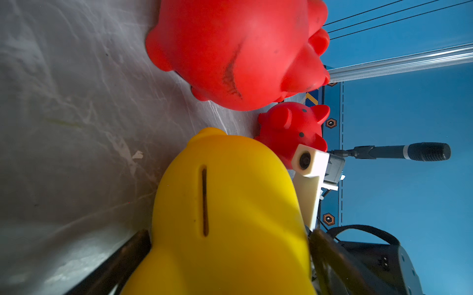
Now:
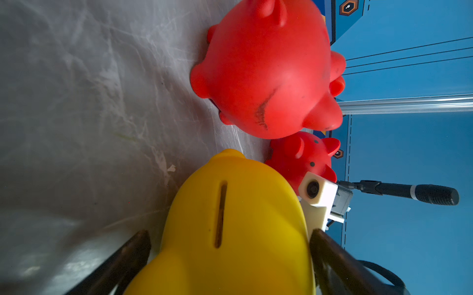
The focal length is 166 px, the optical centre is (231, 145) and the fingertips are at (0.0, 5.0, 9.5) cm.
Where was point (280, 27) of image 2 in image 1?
out of view
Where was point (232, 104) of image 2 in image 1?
[195, 72]
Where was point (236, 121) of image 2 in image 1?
[206, 92]
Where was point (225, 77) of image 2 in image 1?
[181, 37]
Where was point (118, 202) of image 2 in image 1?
[70, 199]
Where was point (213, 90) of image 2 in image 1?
[174, 58]
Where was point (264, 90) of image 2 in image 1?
[227, 47]
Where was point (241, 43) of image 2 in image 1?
out of view
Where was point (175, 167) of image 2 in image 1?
[141, 153]
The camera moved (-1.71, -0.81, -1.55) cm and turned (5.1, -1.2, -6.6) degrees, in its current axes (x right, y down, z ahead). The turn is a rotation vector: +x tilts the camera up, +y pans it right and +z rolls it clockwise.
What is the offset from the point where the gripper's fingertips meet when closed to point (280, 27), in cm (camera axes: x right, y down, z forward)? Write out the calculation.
Match in image 1: out of view, so can't triangulate
Depth ≈ 10.2 cm
Right of the camera ≈ 3.1 cm
Down from the camera ≈ -6.8 cm
From the fingertips = (right, down, depth) - fingertips = (3.1, -6.8, 10.2) - (0.0, 5.0, 9.5) = (3.1, -11.8, 0.7) cm
Would the fingertips close on that exact spot? no
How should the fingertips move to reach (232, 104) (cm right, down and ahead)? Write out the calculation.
Match in image 1: (195, 72)
Lens distortion: small
With the camera's turn undone = (195, 72) rotated by (-5.1, 1.2, 6.6) degrees = (207, 86)
Shift in x = 207 - 232 = -25 px
Pixels from centre = 207 - 231 = -24 px
Depth = (focal length × move right - pixels from centre × move ahead) / shift = (166 × (-1.71) - (-24) × (-1.55)) / (-25) = (-283.86 - 37.2) / (-25) = -321.06 / (-25) = 12.8 cm
Right of the camera ≈ 0.1 cm
Down from the camera ≈ -2.9 cm
From the fingertips = (right, down, depth) - fingertips = (0.1, -2.9, 12.8) - (0.0, 5.0, 9.5) = (0.1, -7.9, 3.3) cm
Would the fingertips close on that exact spot? no
